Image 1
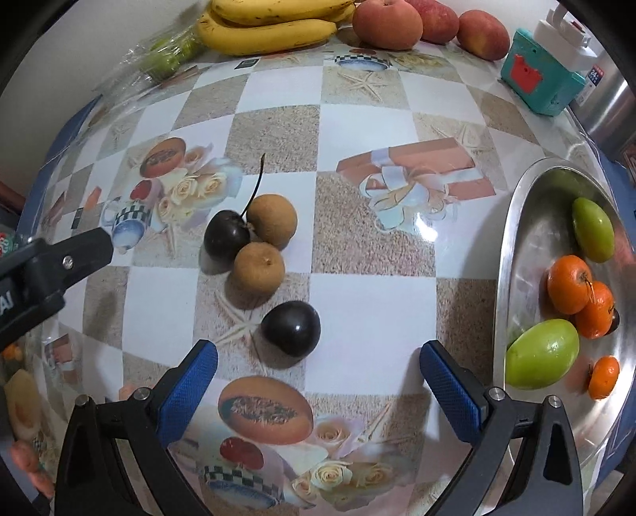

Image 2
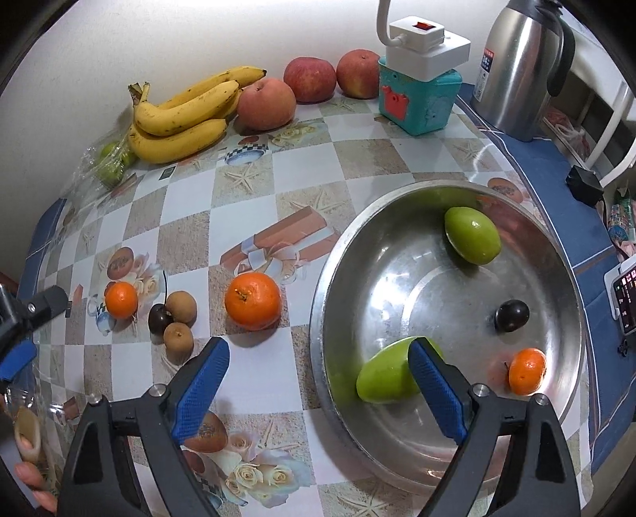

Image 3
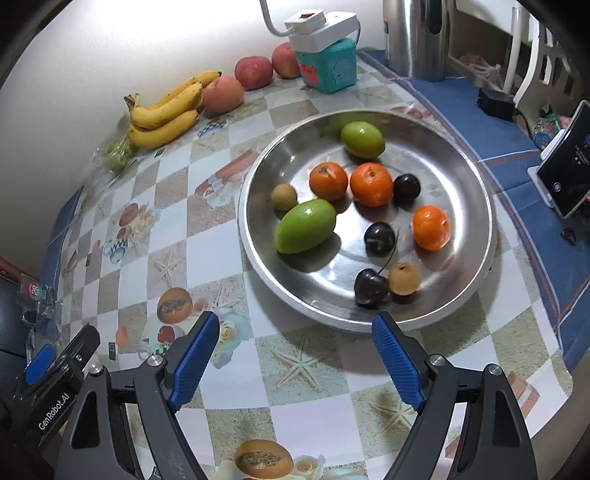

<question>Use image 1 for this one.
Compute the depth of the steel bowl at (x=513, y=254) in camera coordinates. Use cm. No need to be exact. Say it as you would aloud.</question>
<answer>Nine centimetres.</answer>
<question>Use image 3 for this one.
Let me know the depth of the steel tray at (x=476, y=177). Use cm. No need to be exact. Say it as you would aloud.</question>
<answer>Fifteen centimetres.</answer>
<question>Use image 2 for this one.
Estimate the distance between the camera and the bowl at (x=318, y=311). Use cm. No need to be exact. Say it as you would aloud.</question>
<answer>Fourteen centimetres.</answer>
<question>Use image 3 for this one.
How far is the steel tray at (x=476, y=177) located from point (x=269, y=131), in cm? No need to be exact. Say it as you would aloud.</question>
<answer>Twenty-six centimetres.</answer>
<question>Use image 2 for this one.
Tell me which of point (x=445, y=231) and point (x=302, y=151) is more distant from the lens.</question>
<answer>Point (x=302, y=151).</answer>
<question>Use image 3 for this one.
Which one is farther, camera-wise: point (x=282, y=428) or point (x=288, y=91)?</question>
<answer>Point (x=288, y=91).</answer>
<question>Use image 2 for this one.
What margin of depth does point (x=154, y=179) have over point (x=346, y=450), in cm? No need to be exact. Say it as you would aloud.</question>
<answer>Twelve centimetres.</answer>
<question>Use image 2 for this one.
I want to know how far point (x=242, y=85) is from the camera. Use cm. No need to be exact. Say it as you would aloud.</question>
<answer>Twenty-four centimetres.</answer>
